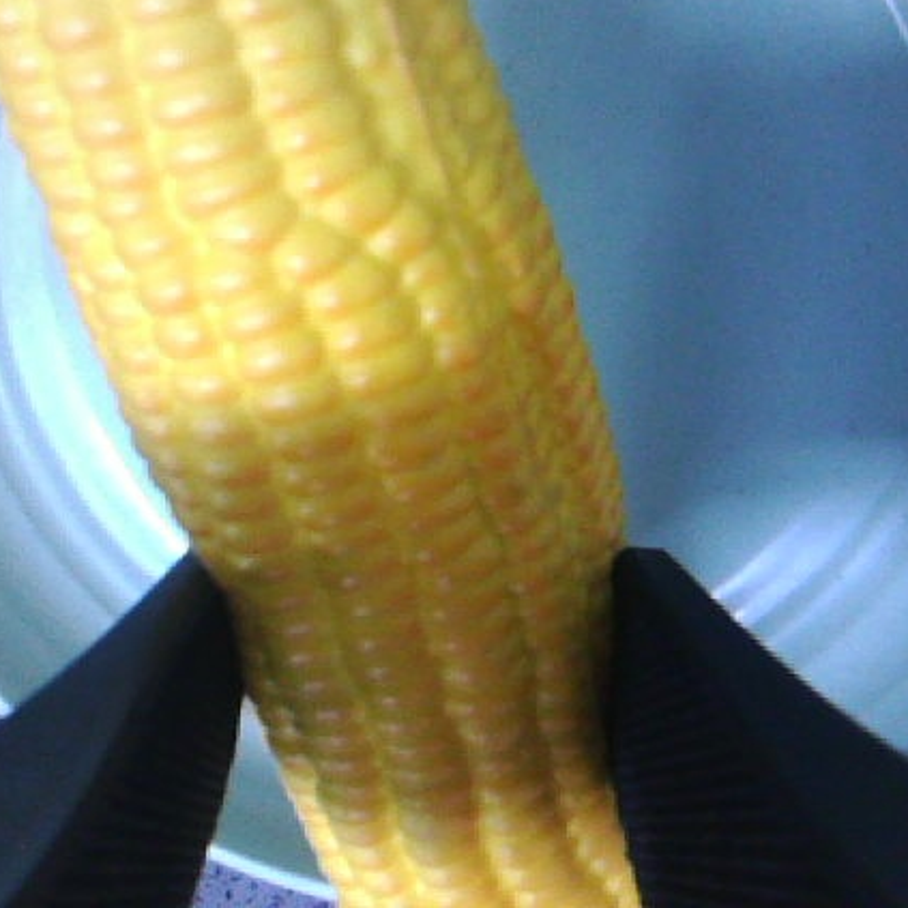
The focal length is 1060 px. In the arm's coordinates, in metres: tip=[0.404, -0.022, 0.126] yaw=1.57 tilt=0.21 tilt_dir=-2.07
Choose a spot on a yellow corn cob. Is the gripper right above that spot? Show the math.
Yellow corn cob: at (258, 114)
Spot straight below the gripper: (437, 622)
Offset right in the picture ~ -0.011 m
Offset up in the picture ~ 0.057 m
Picture right, in the arm's axes = (cos(yaw), sin(yaw)) = (cos(1.57), sin(1.57)) = (0.001, 1.000)
Picture up, in the arm's axes = (-sin(yaw), cos(yaw)) = (-1.000, 0.001)
Move = offset right * picture right + offset up * picture up = -0.011 * (0.001, 1.000) + 0.057 * (-1.000, 0.001) = (-0.057, -0.011) m
Goal = tip + move = (0.404, -0.022) + (-0.057, -0.011) = (0.347, -0.033) m
Length of the move = sqrt((-0.057)**2 + (-0.011)**2) = 0.058 m
Lined up (within 0.02 m)? 0.058 >= 0.02, so no
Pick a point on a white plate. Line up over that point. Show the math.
White plate: at (816, 104)
Spot straight below the gripper: (437, 622)
Offset right in the picture ~ 0.043 m
Offset up in the picture ~ 0.057 m
Picture right, in the arm's axes = (cos(yaw), sin(yaw)) = (cos(1.57), sin(1.57)) = (0.001, 1.000)
Picture up, in the arm's axes = (-sin(yaw), cos(yaw)) = (-1.000, 0.001)
Move = offset right * picture right + offset up * picture up = 0.043 * (0.001, 1.000) + 0.057 * (-1.000, 0.001) = (-0.057, 0.043) m
Goal = tip + move = (0.404, -0.022) + (-0.057, 0.043) = (0.347, 0.021) m
Length of the move = sqrt((-0.057)**2 + 0.043**2) = 0.071 m
Lined up before moving (within 0.02 m)? 0.071 >= 0.02, so no
